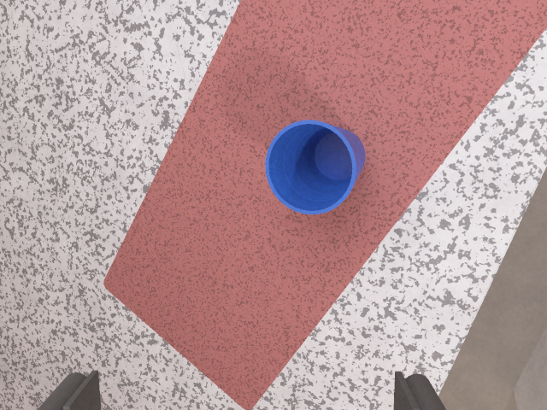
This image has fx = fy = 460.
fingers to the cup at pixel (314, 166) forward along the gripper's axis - 13.1 inches.
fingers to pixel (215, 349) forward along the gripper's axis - 15.7 inches.
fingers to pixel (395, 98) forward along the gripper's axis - 12.3 inches.
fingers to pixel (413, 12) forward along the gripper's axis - 12.0 inches.
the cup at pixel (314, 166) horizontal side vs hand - Right.
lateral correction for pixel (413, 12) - Right.
